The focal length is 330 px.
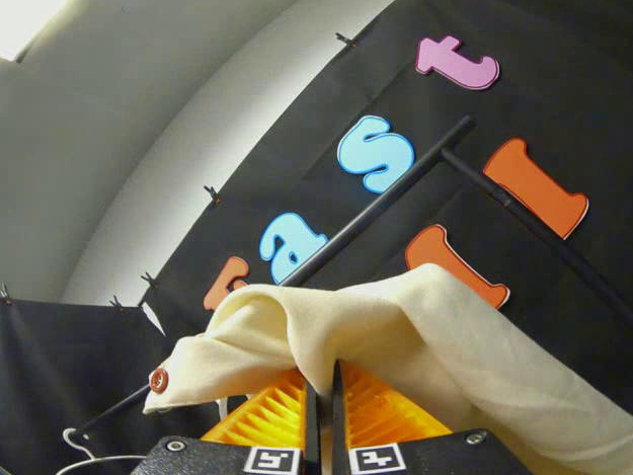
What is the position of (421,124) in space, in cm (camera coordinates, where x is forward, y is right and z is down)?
(106.5, 38.5, -46.1)

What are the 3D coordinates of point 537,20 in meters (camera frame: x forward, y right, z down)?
(0.875, 1.016, -1.079)

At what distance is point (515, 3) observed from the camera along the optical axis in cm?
94.1

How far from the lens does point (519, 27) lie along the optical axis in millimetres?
928

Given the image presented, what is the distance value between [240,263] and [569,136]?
1310 millimetres

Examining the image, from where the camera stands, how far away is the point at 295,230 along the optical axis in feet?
3.85

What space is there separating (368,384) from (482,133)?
1.09 m

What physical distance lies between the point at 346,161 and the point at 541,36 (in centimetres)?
110.3

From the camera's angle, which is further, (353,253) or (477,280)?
(353,253)

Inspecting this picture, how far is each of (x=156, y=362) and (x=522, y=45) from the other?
2092 millimetres

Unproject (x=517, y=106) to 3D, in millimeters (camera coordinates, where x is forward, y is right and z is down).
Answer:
(893, 712, -504)

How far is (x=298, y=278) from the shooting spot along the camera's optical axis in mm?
418

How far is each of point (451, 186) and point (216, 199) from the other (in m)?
1.04

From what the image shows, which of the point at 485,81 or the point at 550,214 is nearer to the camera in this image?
the point at 550,214

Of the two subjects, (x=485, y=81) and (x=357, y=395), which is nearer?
(x=357, y=395)

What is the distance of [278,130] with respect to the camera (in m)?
1.41

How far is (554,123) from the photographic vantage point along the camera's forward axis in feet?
2.65

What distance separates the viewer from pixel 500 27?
98.0 cm

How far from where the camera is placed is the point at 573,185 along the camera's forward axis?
2.413ft

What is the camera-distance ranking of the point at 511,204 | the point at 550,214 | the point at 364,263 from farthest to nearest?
1. the point at 364,263
2. the point at 550,214
3. the point at 511,204

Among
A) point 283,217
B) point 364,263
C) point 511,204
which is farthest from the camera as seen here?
point 283,217

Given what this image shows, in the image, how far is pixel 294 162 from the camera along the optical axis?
4.245 feet

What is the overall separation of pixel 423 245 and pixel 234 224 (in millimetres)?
798
